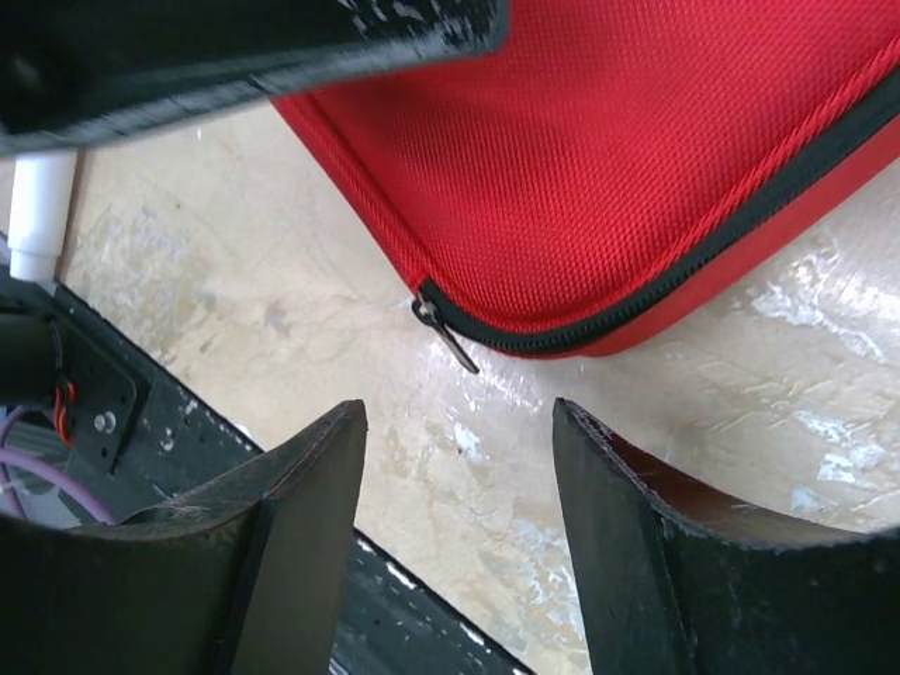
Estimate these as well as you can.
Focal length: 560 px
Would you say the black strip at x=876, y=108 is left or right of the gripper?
right
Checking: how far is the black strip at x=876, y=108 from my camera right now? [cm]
11.1
